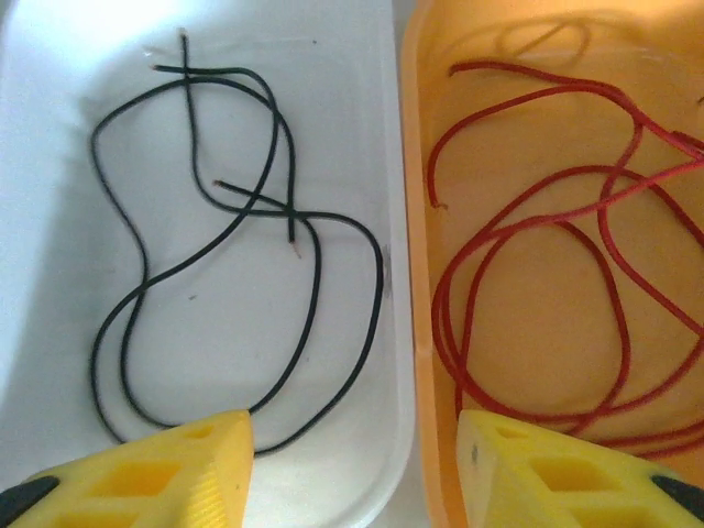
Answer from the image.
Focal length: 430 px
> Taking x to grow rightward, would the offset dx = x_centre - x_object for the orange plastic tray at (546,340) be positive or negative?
negative
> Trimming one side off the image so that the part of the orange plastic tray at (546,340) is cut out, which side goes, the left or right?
right
